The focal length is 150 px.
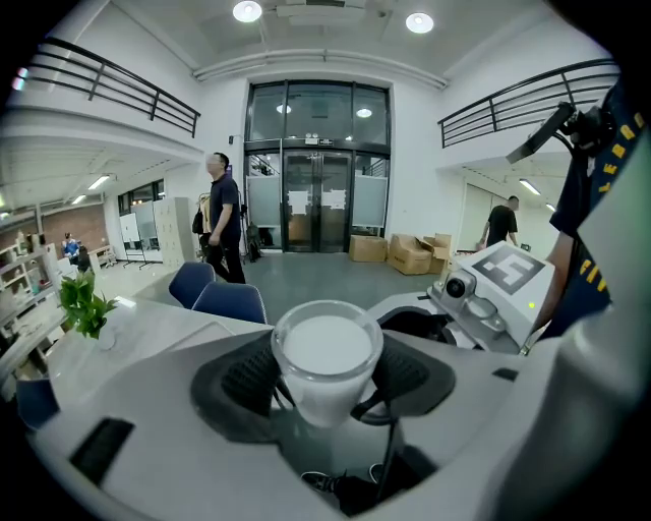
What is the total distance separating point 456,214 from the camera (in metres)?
3.50

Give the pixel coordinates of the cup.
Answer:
(327,350)

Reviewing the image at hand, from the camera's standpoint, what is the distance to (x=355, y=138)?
3.15m

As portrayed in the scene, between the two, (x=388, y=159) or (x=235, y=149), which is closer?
(x=235, y=149)

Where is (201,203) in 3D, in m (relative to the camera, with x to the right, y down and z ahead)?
(-2.635, -1.152, 2.663)

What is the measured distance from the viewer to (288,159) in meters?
3.21

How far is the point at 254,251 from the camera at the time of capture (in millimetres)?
3336

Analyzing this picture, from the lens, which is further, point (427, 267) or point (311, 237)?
point (311, 237)

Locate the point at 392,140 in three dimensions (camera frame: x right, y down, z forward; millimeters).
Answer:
(1635, -2840, 3053)

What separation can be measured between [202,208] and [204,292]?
10.153ft

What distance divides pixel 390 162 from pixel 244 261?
166.40 inches

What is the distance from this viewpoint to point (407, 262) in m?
2.74

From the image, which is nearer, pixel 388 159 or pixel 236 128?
pixel 236 128

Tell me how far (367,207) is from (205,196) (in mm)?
3779

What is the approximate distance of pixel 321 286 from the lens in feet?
7.97

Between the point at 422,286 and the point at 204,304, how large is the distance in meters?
2.94

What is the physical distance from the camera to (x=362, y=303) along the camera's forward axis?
2026mm

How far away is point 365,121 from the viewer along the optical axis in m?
3.02
